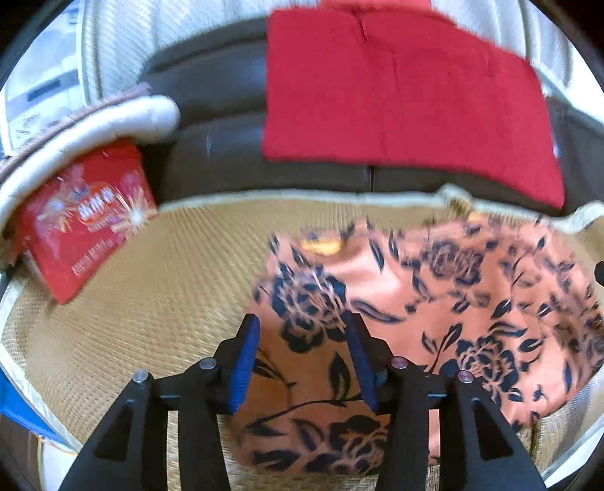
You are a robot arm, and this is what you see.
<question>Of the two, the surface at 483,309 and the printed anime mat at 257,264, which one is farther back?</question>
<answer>I can't tell, because I don't see any printed anime mat.</answer>
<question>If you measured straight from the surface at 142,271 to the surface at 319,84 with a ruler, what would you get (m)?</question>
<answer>approx 0.453 m</answer>
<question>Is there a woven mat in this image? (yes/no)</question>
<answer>Yes.</answer>
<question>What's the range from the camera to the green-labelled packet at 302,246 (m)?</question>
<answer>I'd need a view that shows the green-labelled packet, and this one doesn't.</answer>
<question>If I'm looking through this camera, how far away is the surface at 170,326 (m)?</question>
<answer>It's 0.189 m away.</answer>
